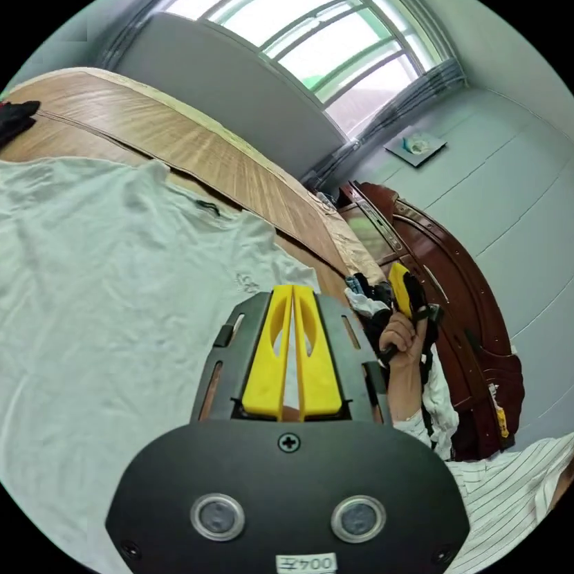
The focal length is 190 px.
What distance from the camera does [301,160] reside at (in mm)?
2685

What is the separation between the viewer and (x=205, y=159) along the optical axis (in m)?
0.695

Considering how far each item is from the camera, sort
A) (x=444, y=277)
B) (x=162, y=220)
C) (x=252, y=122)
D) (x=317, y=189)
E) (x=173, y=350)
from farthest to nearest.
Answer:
(x=317, y=189), (x=252, y=122), (x=444, y=277), (x=162, y=220), (x=173, y=350)

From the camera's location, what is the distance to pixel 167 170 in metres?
0.429

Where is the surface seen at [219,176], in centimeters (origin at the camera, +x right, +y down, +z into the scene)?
(-27.2, -44.8, 69.2)

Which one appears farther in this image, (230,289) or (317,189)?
(317,189)

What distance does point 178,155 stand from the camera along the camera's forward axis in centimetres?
55.9

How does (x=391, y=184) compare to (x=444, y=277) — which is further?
(x=391, y=184)

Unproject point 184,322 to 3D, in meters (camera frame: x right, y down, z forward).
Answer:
(-0.172, 0.059, 0.301)

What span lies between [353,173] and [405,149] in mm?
958

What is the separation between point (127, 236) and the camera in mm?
290

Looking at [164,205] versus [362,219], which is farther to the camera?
[362,219]

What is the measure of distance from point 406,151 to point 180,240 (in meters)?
3.250

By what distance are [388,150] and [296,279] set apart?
3.196 meters

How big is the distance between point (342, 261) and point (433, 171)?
2050mm

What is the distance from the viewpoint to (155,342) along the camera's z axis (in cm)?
24.4

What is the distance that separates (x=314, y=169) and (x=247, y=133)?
120.2 cm

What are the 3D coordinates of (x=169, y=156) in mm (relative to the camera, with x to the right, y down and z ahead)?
(-406, -451, 515)

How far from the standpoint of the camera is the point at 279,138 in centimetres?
233.0

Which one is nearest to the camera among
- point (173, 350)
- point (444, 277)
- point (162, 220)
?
point (173, 350)

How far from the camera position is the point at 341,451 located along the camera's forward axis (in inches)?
1.71

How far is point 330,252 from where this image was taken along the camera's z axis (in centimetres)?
121.1

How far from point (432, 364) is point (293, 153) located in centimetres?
306.3
